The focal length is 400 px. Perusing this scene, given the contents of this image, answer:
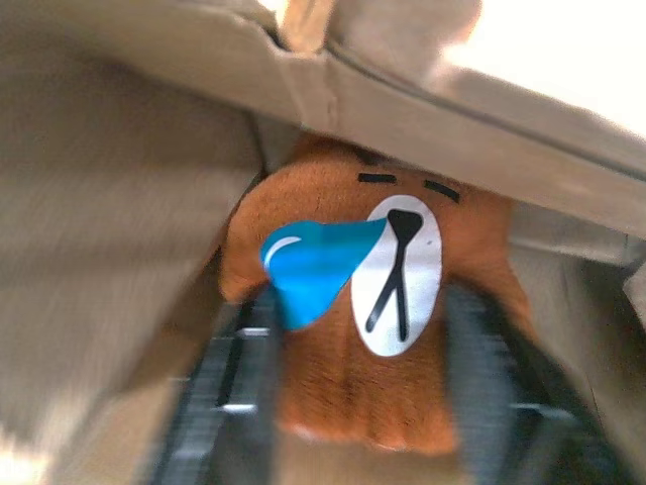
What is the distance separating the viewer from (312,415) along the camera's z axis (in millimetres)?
93

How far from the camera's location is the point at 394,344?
98 mm

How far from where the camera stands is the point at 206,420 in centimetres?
6.4

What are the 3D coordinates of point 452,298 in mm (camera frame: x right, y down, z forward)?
(32, 13, 95)

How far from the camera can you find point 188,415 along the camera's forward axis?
0.06 meters

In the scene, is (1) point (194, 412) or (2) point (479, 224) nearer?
(1) point (194, 412)

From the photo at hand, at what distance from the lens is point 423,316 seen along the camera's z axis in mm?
98

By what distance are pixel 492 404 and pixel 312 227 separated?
56 mm

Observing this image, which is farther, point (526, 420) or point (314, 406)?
point (314, 406)

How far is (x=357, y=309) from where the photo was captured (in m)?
0.10

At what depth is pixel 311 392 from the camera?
9.5 cm

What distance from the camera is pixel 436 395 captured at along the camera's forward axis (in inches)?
3.69

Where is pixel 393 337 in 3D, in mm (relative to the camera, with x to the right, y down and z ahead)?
(19, 23, 98)

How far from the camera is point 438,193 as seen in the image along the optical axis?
0.342 feet

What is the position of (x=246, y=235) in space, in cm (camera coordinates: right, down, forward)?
(-1.9, -0.2, 10.4)

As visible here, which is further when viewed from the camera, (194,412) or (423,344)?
(423,344)

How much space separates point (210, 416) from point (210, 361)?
0.037ft

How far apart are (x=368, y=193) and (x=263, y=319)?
4.2 centimetres

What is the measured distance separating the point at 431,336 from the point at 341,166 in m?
0.05
